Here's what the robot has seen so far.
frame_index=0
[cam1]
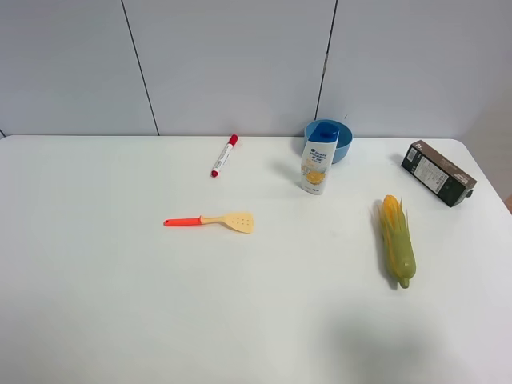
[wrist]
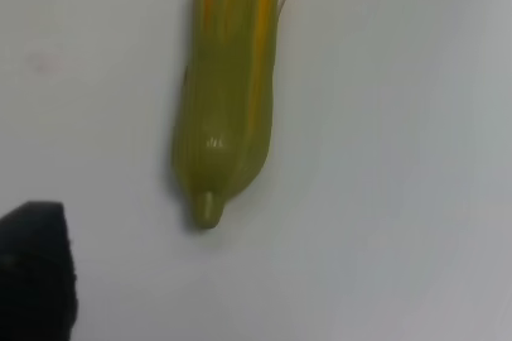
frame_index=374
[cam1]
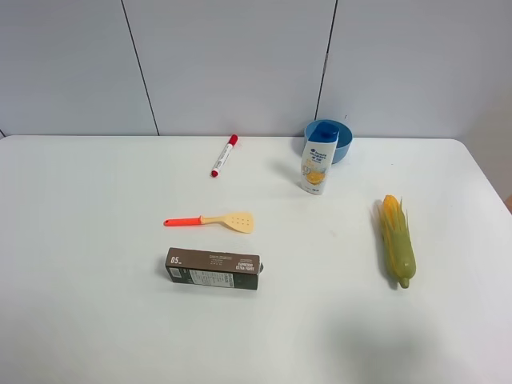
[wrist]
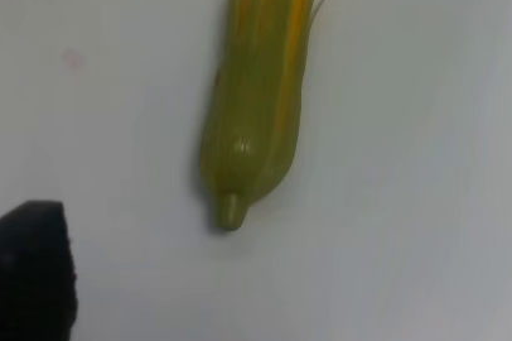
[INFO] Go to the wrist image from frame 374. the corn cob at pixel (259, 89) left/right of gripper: left
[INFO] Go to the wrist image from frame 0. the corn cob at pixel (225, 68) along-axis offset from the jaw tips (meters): 0.25
